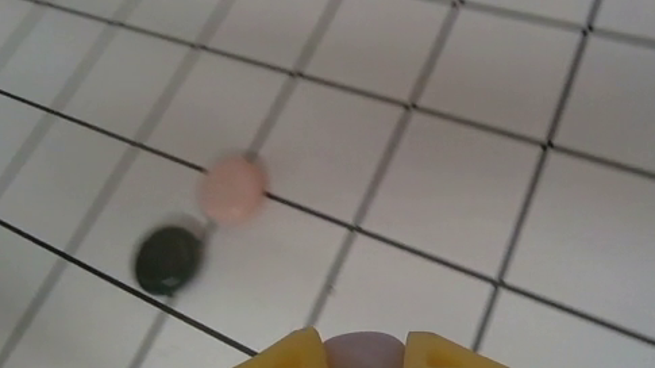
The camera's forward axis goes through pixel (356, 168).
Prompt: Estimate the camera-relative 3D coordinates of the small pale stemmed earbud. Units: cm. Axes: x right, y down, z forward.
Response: (0.1, 3.2, 8.7)

